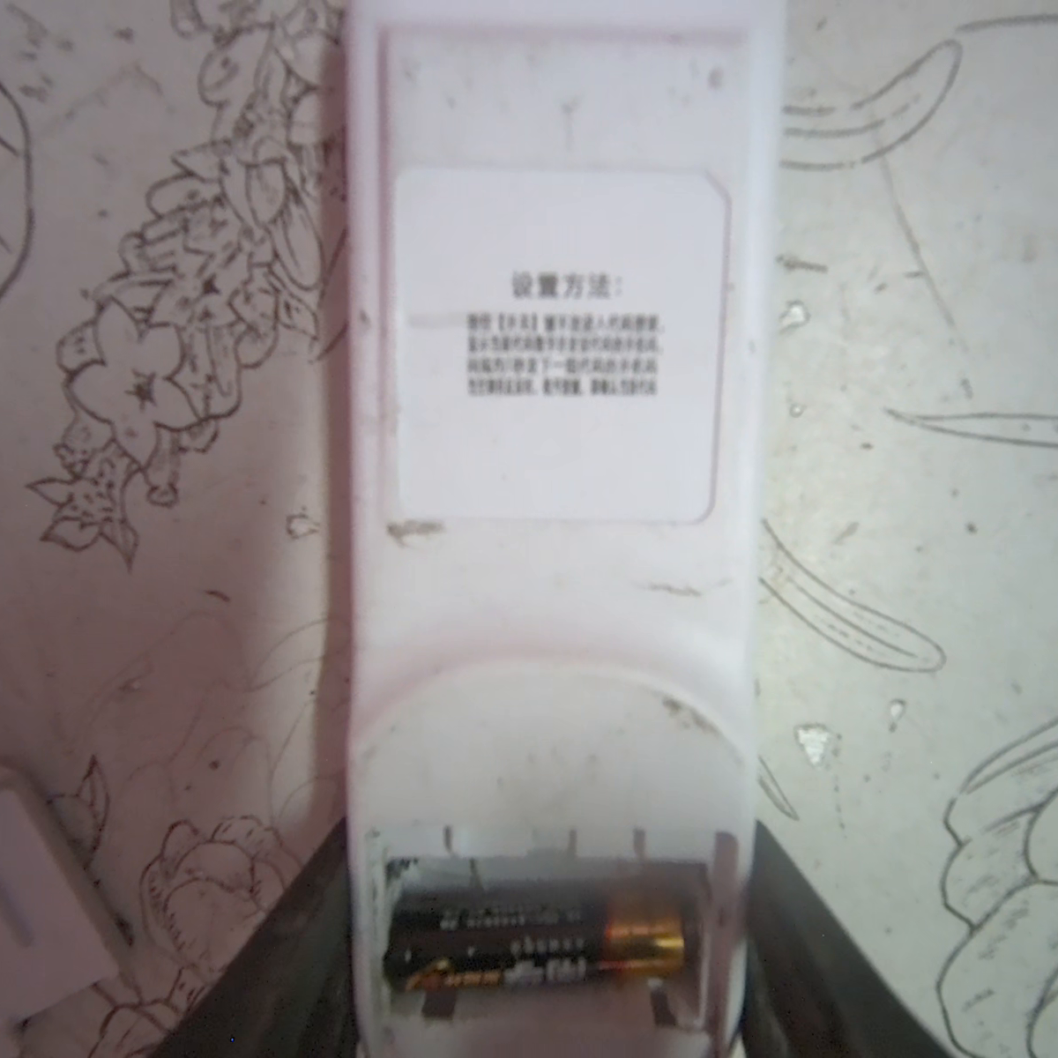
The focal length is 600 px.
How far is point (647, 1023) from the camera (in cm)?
8.4
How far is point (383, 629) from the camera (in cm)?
7.8
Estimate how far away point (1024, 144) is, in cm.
9.0
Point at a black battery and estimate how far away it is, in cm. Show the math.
Pixel: (519, 938)
Edges: (389, 943), (693, 931)
Size in the image = sqrt((693 - 389)^2 + (943 - 931)^2) = 304 px
True size: about 4.3 cm
Depth = focal length * true size / size in the image = 600 * 4.3 / 304 = 8.5 cm
